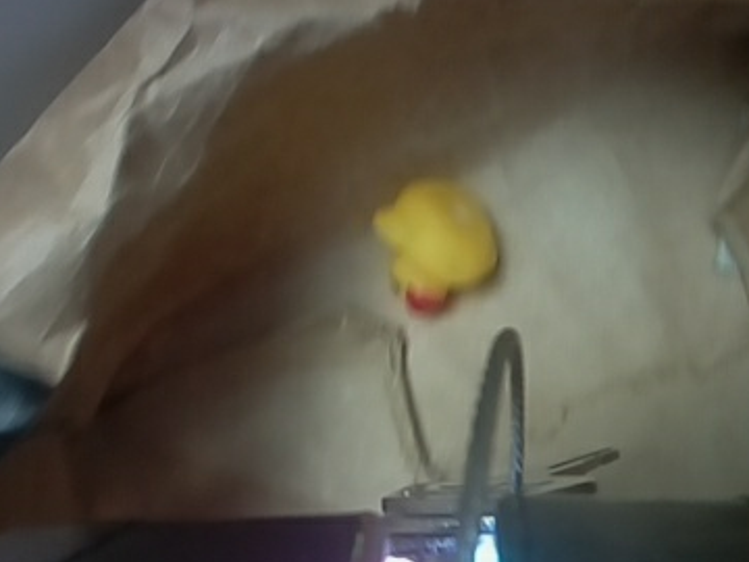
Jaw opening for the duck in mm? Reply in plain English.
My estimate is 31 millimeters.
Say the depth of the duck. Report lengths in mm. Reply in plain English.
180 millimeters from the camera.
